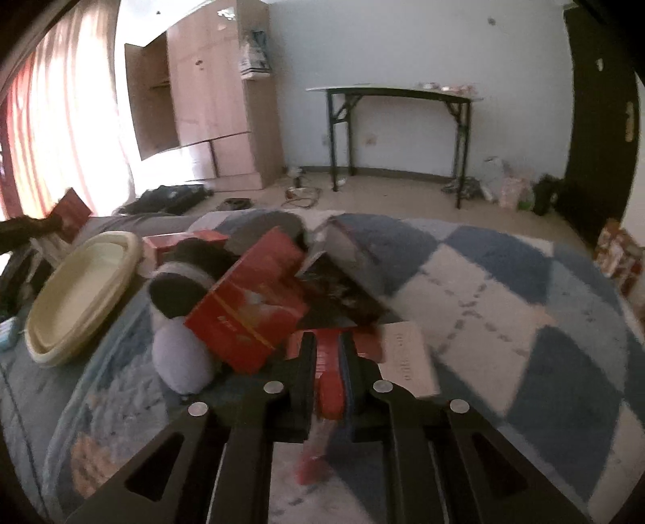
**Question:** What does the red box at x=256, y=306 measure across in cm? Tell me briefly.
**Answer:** 5.3 centimetres, roughly.

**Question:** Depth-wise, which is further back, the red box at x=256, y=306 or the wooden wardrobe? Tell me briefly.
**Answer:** I think the wooden wardrobe.

